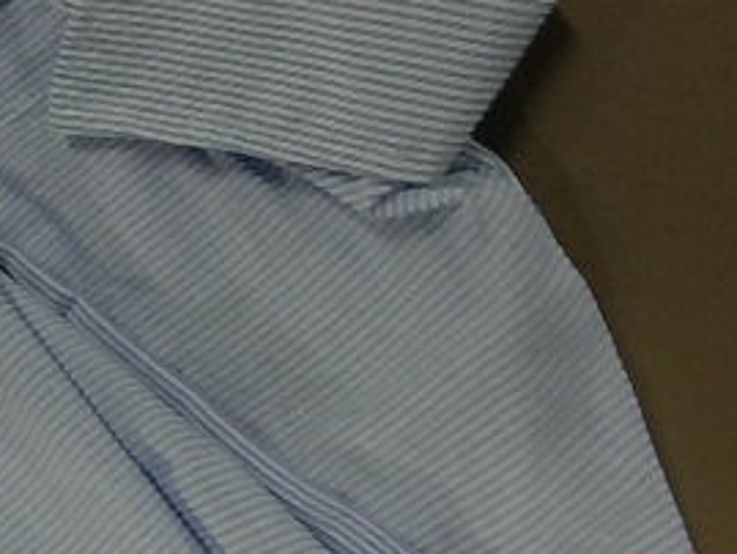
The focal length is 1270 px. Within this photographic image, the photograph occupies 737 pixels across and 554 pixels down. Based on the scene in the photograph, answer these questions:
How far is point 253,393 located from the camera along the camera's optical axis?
30.5 cm

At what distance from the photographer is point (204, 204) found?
0.299 meters

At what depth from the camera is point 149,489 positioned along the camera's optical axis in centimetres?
30.6

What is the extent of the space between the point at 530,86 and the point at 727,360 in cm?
7.1

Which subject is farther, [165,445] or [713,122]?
[165,445]

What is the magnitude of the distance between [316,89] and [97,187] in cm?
6.3

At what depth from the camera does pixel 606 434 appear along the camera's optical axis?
286mm

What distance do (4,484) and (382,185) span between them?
5.04 inches

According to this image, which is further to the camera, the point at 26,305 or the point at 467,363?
the point at 26,305

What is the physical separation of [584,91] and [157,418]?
12.3 cm

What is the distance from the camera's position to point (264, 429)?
307 millimetres

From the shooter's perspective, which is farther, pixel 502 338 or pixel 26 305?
pixel 26 305

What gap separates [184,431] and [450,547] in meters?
0.066

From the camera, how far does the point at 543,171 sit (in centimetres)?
28.3

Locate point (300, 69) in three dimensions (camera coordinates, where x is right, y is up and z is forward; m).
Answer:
(-0.015, 0.047, 0.284)

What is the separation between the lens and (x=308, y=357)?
0.301m

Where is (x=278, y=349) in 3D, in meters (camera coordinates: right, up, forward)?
(-0.021, -0.017, 0.302)

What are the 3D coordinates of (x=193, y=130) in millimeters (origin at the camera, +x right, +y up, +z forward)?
(-41, 34, 293)

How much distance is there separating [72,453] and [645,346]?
5.40 inches

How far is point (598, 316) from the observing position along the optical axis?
282 mm

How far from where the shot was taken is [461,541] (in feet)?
0.980
